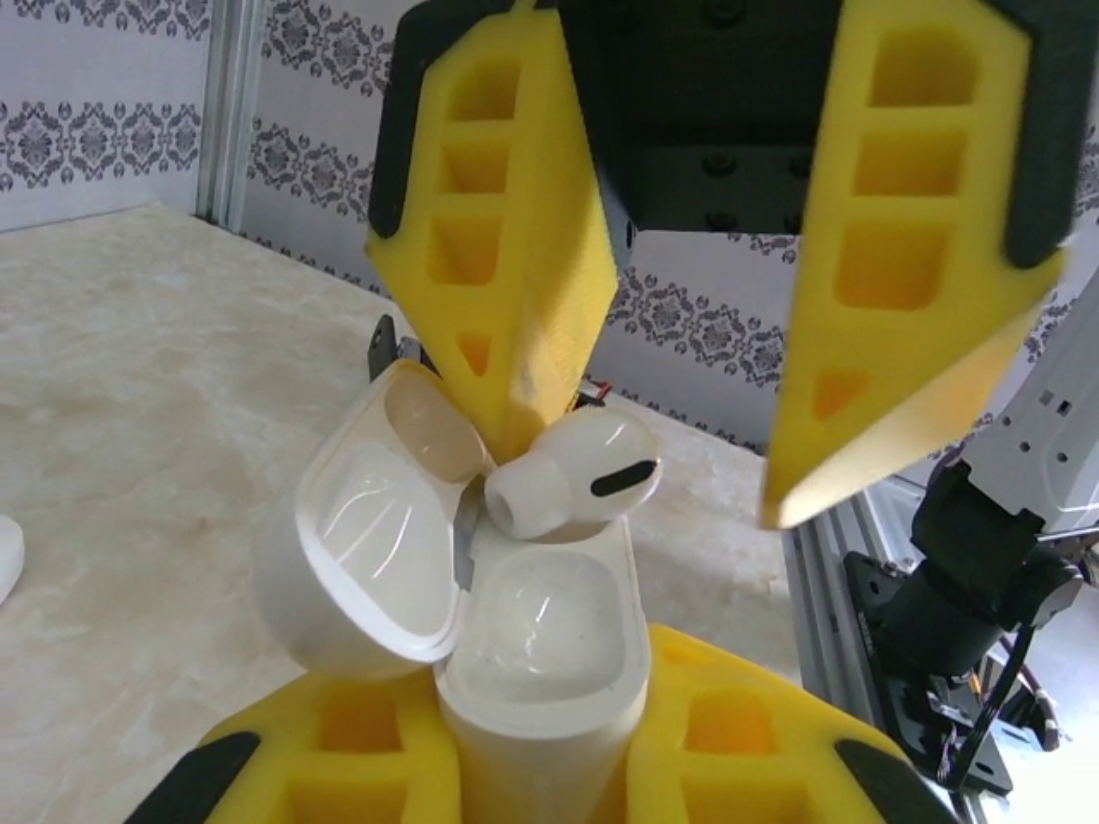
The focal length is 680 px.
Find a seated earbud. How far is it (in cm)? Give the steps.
Position in the image: (589, 467)
Opposite edges: (502, 529), (646, 429)
Apparent size = sqrt((646 - 502)^2 + (529 - 429)^2) = 175 px
Physical size ≈ 2.2 cm
Distance = focal length * physical size / apparent size = 680 * 2.2 / 175 = 8.5 cm
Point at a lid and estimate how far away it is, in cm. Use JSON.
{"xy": [361, 591], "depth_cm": 5.9}
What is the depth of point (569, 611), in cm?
7.4
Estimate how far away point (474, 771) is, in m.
0.062
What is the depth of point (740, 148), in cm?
12.8
